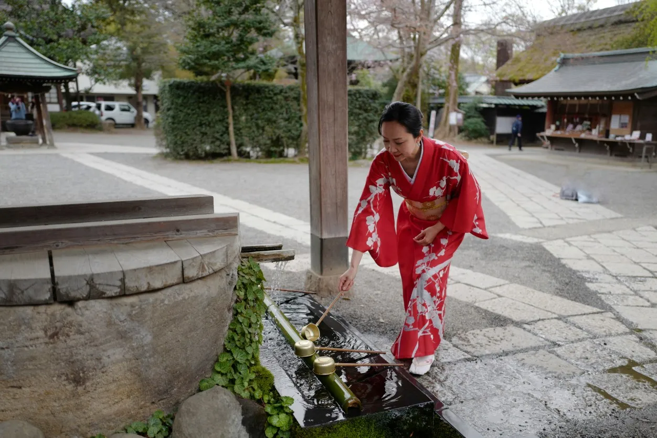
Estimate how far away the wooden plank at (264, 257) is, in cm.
272.3
